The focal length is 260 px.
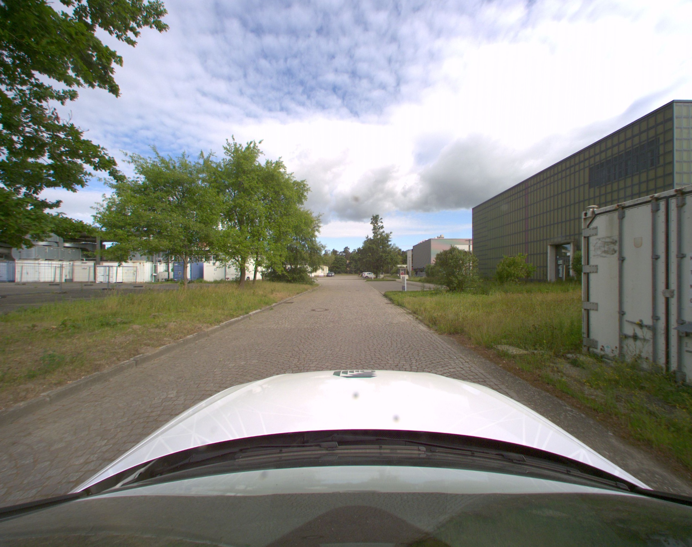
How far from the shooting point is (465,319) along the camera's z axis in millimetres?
6638

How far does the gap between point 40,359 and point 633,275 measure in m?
9.17

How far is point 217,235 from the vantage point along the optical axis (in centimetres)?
1487

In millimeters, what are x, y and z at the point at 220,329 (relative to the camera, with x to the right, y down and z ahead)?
(-3687, 1593, 7320)

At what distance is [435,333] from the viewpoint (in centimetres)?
656

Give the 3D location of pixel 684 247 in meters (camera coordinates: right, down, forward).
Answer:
(4.16, -0.30, 3.22)

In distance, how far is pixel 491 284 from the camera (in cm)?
1824

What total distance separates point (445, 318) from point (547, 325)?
103 inches

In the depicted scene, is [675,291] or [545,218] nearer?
[675,291]

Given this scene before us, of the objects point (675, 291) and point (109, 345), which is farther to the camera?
point (109, 345)

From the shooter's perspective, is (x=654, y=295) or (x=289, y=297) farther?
(x=289, y=297)

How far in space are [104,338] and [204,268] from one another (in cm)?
3392

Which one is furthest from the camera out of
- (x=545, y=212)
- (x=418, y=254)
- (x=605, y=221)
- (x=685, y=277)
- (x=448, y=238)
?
(x=418, y=254)

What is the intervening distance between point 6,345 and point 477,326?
906 cm

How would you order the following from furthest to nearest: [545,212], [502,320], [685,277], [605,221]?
[545,212]
[502,320]
[605,221]
[685,277]

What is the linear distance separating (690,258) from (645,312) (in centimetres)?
87

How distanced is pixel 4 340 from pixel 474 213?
40.4 meters

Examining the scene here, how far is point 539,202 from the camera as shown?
77.4 feet

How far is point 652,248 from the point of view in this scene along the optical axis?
3.58 m

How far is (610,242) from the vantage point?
4.16 metres

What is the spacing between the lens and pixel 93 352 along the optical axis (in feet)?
14.6

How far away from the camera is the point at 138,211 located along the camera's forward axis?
12108 millimetres

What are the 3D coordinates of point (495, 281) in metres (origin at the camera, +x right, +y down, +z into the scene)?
(10.03, 0.66, 17.97)
